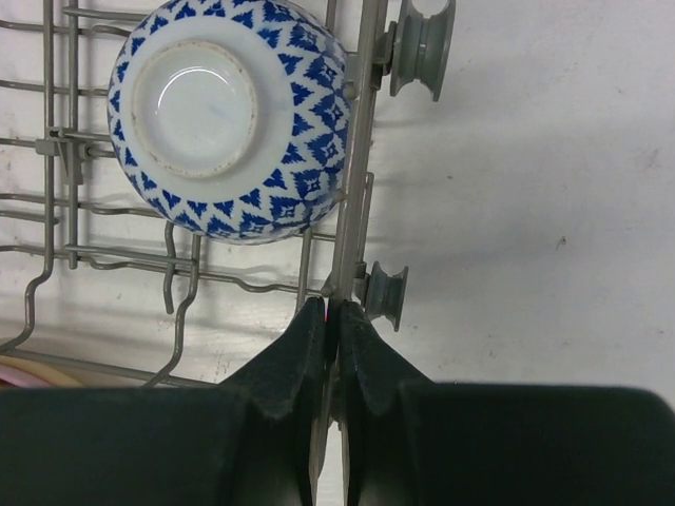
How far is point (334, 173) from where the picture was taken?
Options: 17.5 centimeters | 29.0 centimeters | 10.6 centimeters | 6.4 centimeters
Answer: 17.5 centimeters
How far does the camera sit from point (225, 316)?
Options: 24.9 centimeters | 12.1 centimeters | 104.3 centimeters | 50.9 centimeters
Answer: 24.9 centimeters
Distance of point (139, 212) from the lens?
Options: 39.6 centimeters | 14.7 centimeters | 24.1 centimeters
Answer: 24.1 centimeters
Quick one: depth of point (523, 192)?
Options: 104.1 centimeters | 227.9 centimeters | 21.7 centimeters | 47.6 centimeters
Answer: 21.7 centimeters
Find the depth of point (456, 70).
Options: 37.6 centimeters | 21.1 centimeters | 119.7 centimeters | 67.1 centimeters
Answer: 21.1 centimeters
